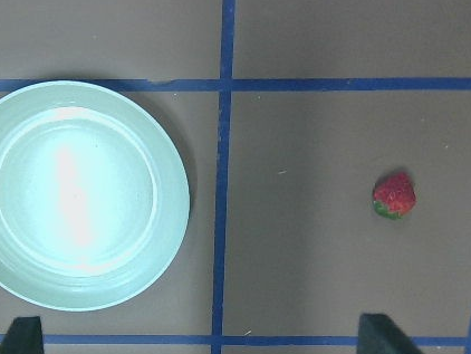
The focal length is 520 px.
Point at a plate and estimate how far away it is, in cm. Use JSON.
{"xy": [71, 195], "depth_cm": 44.7}
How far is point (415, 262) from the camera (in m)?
0.466
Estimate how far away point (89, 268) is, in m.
0.463
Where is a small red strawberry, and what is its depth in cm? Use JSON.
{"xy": [394, 198], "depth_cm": 42.1}
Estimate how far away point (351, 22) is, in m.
0.409
